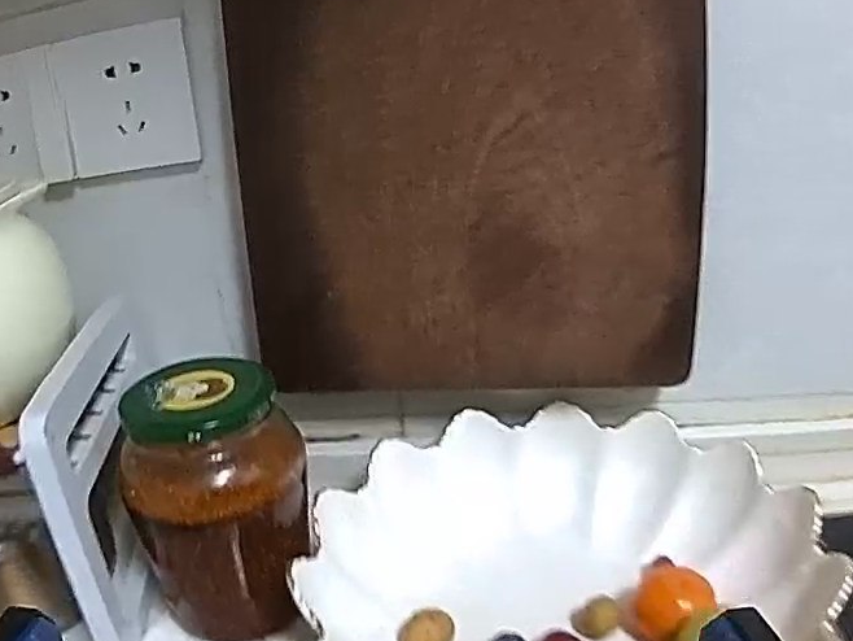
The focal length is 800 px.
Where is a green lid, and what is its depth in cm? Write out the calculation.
Pixel: (197, 400)
Endpoints: (122, 423), (271, 378)
Span in pixels = sqrt((271 - 122)^2 + (423 - 378)^2) = 156 px
Physical span: about 7.9 cm
Distance from the camera = focal length * physical span / span in pixels = 800 * 7.9 / 156 = 40.5 cm
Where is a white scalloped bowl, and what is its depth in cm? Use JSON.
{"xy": [558, 495], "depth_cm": 49.9}
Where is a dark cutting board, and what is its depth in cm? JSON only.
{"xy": [454, 66], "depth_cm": 40.5}
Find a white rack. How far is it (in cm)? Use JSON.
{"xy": [78, 469], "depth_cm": 37.5}
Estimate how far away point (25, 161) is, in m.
0.466
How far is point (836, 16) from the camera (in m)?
0.389
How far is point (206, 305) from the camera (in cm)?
51.1
